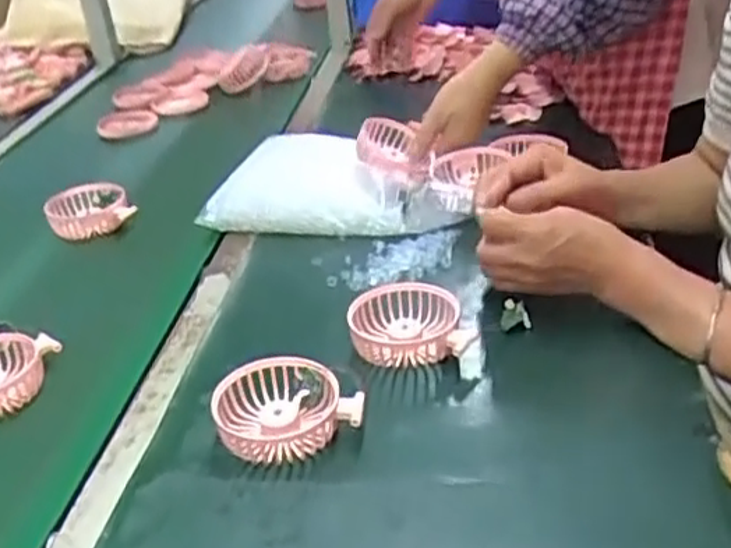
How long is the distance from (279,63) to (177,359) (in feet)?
2.557

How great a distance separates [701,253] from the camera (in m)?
0.870

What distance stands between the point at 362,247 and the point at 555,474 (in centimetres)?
34.1

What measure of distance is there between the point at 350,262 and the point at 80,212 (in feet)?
1.130

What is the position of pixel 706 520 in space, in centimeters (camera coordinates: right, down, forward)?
(21.0, 15.2, 51.5)

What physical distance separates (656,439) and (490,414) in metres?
0.116

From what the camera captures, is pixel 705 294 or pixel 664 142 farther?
pixel 664 142

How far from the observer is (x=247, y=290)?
0.791 m

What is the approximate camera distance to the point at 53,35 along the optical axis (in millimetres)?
1597

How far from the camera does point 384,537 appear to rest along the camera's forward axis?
506mm

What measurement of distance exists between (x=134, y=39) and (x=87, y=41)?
10.6 cm

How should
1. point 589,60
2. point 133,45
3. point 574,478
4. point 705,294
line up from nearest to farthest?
point 574,478, point 705,294, point 589,60, point 133,45

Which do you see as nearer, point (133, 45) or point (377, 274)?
point (377, 274)

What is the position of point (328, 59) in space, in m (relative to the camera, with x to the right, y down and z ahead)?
(-0.065, -0.380, 1.498)

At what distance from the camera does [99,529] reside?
0.543 m

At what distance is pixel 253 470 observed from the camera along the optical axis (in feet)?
1.876

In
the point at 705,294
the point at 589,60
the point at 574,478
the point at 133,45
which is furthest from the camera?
the point at 133,45

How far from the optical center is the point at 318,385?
61.2cm

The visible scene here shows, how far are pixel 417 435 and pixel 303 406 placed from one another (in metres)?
0.087

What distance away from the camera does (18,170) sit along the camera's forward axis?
3.774 feet

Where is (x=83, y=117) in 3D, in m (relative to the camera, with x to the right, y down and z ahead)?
(-0.455, -0.252, 1.361)

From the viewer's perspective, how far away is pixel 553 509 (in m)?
0.536
